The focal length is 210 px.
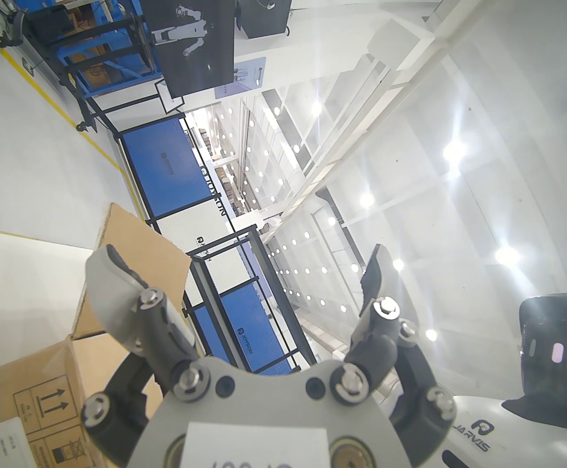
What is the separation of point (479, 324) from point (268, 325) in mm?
4262

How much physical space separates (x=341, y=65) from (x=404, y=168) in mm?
2381

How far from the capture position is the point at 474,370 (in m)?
4.118

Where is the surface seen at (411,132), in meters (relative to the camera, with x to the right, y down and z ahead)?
(2.841, -2.117, 4.142)

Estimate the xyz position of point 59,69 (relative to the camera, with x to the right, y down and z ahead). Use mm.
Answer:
(-1891, -1502, 1666)

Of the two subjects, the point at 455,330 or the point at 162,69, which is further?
the point at 455,330

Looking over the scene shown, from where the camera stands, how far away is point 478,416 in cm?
33.8

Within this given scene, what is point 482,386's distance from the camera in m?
4.012

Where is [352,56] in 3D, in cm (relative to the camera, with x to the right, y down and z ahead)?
(149.3, -329.6, 369.3)

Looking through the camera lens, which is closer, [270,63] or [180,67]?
[180,67]

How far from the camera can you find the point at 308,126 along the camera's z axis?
5.078 m

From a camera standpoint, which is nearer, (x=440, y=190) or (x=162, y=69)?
(x=162, y=69)

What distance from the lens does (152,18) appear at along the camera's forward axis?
5.528ft

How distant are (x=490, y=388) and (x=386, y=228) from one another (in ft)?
12.914

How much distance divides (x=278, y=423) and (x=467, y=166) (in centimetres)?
511.9

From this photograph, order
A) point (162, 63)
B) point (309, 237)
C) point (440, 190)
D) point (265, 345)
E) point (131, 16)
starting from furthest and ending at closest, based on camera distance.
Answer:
point (309, 237)
point (440, 190)
point (265, 345)
point (162, 63)
point (131, 16)

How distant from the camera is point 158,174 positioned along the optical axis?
310.1 centimetres

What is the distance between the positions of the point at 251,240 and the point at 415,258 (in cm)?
491.9

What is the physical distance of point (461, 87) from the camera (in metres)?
3.299

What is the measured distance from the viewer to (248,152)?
6.126 meters

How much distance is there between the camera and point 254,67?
124.69 inches

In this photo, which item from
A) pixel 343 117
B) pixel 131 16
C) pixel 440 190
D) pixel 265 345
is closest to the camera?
pixel 131 16

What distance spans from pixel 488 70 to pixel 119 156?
5.847m
